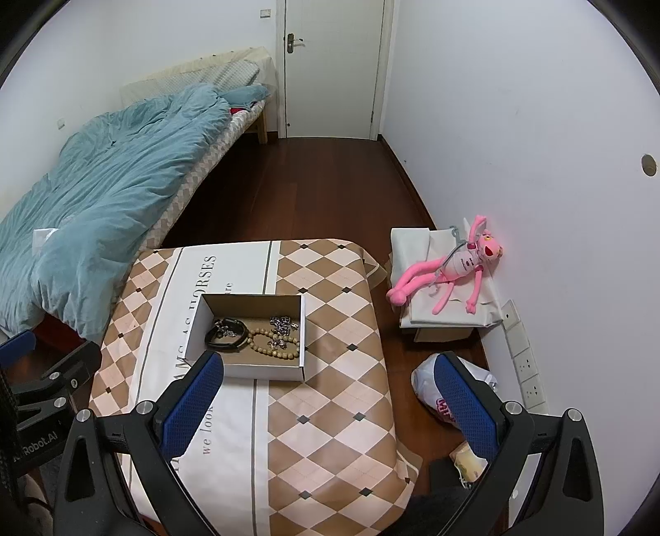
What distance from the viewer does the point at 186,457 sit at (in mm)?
273

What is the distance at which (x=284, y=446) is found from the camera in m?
0.307

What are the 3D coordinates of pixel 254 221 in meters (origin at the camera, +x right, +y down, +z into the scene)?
(-0.393, -0.320, 1.305)

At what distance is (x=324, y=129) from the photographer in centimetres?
202.5

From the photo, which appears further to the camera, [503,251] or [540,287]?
[503,251]

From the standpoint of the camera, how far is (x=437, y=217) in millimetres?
1170

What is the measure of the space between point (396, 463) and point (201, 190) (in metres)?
1.773

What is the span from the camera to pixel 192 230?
1.244 m

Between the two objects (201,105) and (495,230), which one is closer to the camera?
(495,230)

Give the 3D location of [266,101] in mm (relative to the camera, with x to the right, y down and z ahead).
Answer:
(-471, -1370, 1553)

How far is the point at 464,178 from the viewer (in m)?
0.876

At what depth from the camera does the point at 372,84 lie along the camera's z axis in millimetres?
1667

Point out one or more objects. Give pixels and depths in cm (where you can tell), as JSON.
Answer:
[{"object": "shallow cardboard box", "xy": [304, 330]}, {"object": "patterned cloth", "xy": [330, 391], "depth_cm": 36.4}, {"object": "black band", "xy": [225, 336]}, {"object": "white plastic bag", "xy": [429, 388], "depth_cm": 68.3}, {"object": "blue duvet", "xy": [103, 185]}, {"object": "silver chain", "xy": [283, 324]}]

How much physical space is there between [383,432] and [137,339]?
1.541 feet

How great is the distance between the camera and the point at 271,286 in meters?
0.484

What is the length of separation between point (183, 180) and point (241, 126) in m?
0.728

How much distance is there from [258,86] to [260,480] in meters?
2.131
